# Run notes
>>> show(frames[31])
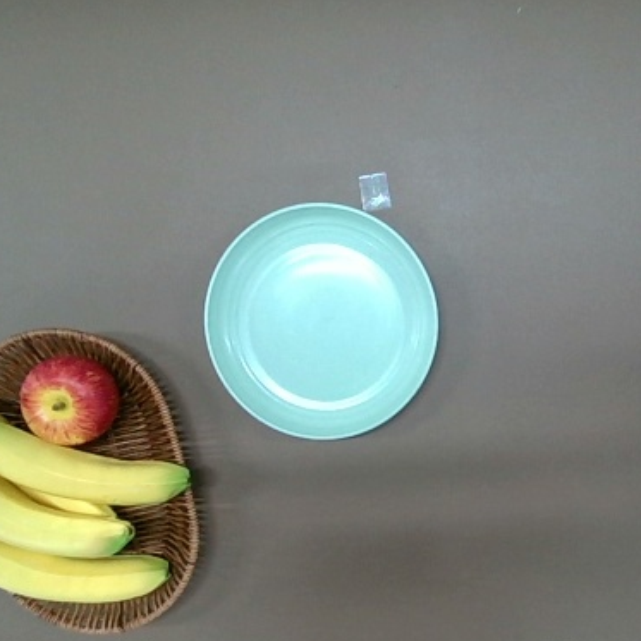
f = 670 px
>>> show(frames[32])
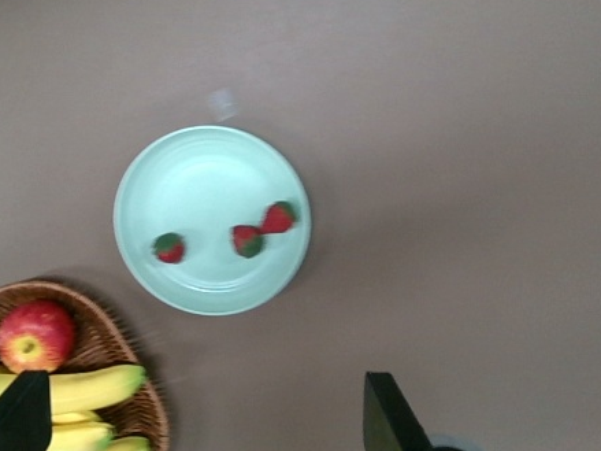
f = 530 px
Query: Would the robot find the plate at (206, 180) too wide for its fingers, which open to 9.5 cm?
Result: yep
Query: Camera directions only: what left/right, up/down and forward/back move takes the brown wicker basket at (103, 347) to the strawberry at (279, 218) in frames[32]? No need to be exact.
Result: 19 cm to the right, then 15 cm up, then 5 cm back
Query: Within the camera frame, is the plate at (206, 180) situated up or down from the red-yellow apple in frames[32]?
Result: up
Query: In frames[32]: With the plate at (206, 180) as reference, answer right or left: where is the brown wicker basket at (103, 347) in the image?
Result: left
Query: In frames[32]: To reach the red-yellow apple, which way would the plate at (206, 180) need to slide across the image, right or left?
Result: left
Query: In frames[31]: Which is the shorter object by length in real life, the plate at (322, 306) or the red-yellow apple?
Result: the red-yellow apple
